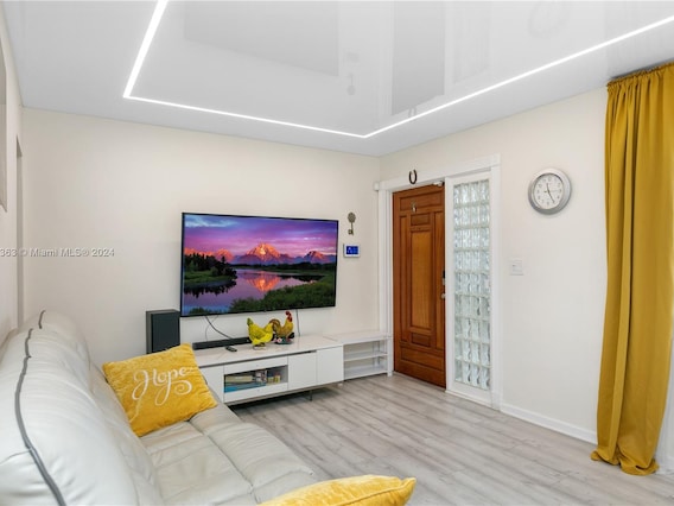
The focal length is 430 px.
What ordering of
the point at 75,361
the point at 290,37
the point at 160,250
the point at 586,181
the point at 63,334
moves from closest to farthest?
the point at 75,361
the point at 63,334
the point at 290,37
the point at 586,181
the point at 160,250

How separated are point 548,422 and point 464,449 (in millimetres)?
850

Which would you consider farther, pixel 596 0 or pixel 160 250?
pixel 160 250

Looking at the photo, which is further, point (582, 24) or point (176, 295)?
point (176, 295)

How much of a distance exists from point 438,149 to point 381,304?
1928mm

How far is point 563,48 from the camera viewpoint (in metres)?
2.51

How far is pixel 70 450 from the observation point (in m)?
0.85

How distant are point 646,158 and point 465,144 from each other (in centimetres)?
164

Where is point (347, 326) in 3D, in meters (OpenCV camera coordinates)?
(0.12, 0.85, 5.01)

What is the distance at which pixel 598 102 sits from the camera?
3.12 meters

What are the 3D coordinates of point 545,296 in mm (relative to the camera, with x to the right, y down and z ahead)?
(1679, 349, 3464)

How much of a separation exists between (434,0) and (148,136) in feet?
9.33

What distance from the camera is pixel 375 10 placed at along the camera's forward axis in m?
2.09

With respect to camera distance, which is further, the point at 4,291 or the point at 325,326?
the point at 325,326

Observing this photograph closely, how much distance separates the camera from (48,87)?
3040 mm

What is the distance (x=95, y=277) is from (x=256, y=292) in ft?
4.62

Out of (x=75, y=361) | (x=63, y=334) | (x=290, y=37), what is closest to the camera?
(x=75, y=361)

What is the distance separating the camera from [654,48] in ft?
8.37

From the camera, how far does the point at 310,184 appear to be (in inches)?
188

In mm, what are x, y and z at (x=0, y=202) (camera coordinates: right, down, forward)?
(-1400, -210, 1813)

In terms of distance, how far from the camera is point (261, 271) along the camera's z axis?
4321 mm

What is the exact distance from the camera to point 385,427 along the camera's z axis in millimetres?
3504

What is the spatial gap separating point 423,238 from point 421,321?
92 cm
